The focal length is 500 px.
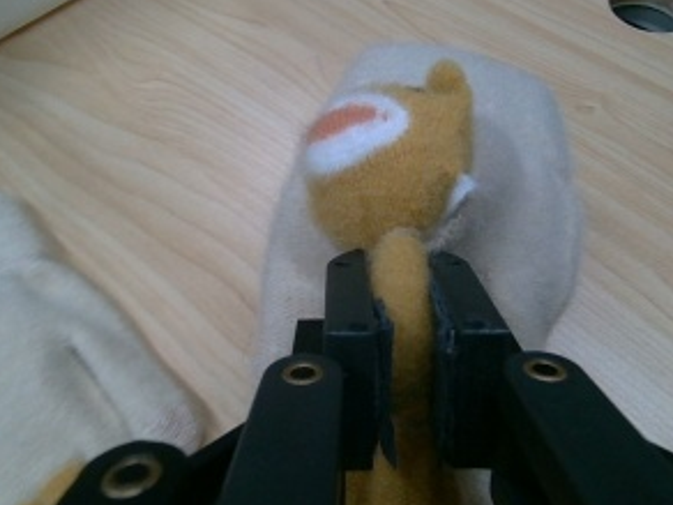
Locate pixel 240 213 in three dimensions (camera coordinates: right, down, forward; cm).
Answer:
(-4.5, -1.9, 23.9)

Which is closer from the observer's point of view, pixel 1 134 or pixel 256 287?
pixel 256 287

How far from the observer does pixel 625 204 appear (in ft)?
0.743

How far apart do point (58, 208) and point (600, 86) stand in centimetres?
28.4

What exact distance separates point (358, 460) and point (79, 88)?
28.8 centimetres

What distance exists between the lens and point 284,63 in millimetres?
288

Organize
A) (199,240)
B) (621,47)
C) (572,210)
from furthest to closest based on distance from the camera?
(621,47) > (199,240) > (572,210)

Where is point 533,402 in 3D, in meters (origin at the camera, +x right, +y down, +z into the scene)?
(0.025, 0.019, 0.061)

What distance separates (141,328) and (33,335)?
0.129 feet

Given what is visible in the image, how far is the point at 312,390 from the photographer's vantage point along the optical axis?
0.213 feet

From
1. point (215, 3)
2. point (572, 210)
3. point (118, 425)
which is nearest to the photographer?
point (118, 425)

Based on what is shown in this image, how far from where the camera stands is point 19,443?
0.180 metres

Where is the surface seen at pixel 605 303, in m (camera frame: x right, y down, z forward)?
(0.112, 0.021, 0.205)

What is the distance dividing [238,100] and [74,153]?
0.089 meters

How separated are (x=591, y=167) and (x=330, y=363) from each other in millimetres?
215

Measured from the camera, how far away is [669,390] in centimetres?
18.6

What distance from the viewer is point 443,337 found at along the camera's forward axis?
0.079 metres

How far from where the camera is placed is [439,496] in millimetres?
86

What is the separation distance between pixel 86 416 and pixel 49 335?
3.4cm

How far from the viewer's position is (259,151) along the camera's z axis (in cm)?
25.7

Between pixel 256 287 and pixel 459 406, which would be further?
pixel 256 287

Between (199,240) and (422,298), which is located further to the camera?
(199,240)

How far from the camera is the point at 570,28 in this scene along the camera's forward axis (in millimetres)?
284
